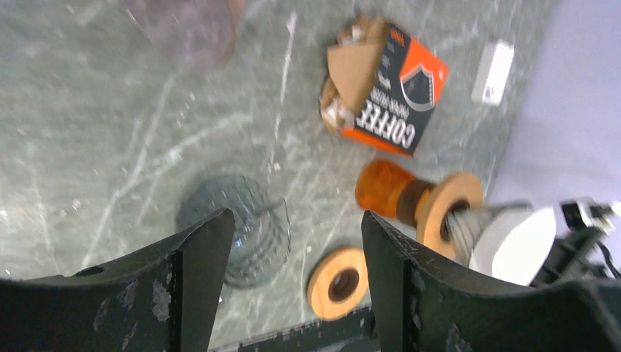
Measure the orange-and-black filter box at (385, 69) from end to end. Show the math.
True size ≈ 13.8 cm
Opposite edges: (361, 141), (399, 29)
Size in the image = √((399 − 361)² + (141 − 29)²) = 118 px
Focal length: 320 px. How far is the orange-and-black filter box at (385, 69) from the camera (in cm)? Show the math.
Depth = focal length × true size / size in the image = 320 × 13.8 / 118 = 37.4 cm
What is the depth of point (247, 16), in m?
0.322
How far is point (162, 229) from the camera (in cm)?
33.6
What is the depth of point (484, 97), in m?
0.573
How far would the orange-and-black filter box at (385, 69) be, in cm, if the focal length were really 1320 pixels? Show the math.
Depth = focal length × true size / size in the image = 1320 × 13.8 / 118 = 154.4 cm
